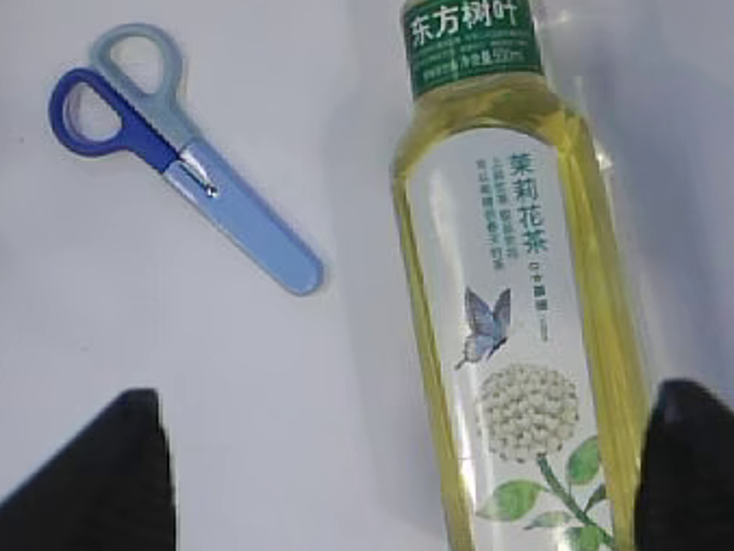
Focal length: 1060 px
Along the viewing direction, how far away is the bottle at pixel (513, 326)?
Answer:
about 11.3 inches
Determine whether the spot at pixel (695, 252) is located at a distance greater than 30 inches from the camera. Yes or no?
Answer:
no
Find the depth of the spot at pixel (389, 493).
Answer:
about 14.1 inches
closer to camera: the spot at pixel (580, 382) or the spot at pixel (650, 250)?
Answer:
the spot at pixel (580, 382)
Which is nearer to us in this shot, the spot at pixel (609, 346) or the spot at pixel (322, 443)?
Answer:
the spot at pixel (609, 346)
